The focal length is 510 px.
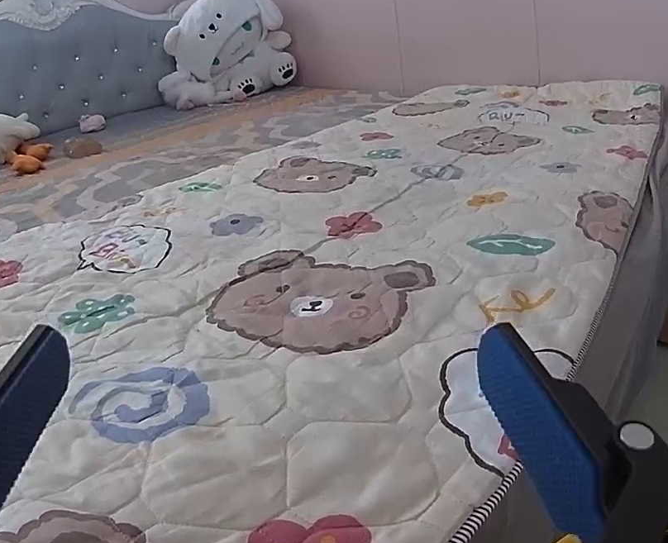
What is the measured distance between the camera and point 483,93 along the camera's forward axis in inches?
61.59

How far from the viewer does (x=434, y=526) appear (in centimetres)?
28.7

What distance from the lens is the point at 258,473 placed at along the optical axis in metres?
0.327

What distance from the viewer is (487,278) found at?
1.766 feet

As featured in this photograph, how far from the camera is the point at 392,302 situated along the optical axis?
515mm

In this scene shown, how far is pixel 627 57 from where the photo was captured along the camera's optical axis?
1298 millimetres

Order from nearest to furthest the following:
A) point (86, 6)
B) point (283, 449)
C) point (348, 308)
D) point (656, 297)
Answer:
point (283, 449)
point (348, 308)
point (656, 297)
point (86, 6)

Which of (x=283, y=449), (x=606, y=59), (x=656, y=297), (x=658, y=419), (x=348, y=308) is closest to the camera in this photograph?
(x=283, y=449)

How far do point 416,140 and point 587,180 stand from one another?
0.494 meters

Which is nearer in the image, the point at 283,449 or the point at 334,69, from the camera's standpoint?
the point at 283,449

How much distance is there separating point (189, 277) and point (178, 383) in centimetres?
21.6

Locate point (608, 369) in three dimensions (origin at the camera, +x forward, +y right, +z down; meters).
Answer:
(0.474, 0.289, 0.112)

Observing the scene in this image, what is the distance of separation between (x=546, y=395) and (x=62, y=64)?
2.373m

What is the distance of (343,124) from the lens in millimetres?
1421

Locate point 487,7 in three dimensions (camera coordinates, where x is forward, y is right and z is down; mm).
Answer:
(1557, 566, -896)

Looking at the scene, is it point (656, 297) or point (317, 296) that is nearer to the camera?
point (317, 296)

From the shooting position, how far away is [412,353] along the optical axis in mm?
443

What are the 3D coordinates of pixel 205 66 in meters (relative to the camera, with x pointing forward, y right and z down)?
(2.167, -0.591, -0.944)

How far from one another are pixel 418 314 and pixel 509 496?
21.5 cm

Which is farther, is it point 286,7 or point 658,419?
point 286,7

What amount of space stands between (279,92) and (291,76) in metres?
0.096

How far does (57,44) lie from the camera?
184.8cm

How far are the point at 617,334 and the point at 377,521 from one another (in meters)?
0.347
